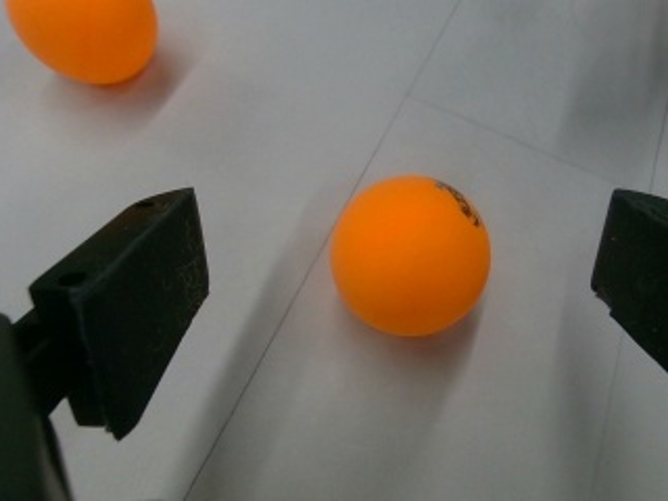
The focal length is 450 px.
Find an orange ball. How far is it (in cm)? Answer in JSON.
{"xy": [410, 236], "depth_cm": 9.8}
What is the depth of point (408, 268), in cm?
9.8
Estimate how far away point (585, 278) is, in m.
0.142
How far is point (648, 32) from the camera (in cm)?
19.6
